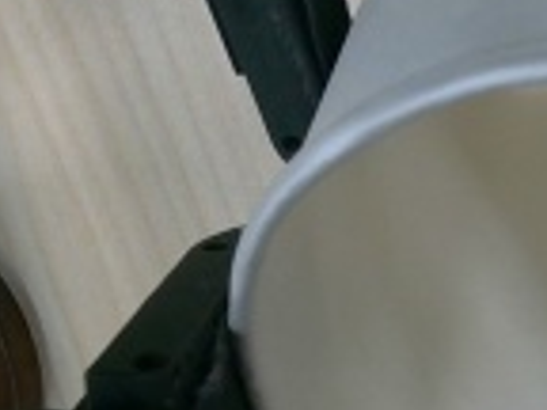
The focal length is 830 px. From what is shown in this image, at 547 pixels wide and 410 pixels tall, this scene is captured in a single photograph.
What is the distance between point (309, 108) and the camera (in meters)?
0.111

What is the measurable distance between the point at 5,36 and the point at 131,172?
50 millimetres

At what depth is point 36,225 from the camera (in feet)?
0.812

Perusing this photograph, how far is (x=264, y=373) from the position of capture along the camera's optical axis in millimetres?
77

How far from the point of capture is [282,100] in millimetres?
112

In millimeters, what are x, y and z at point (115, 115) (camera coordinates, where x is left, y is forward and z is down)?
(39, 232, -23)

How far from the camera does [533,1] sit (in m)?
0.058

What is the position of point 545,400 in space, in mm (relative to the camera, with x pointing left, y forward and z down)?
(-29, 83, 21)

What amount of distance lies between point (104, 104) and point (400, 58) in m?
0.179

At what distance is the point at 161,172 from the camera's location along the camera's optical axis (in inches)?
9.02

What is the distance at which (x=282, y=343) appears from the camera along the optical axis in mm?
77

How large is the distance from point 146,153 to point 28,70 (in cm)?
4.0

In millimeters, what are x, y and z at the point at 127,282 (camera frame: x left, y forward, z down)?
(38, 239, 21)

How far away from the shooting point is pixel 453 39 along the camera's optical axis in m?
0.058

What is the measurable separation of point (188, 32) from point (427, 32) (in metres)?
0.164

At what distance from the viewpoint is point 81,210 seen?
241 mm
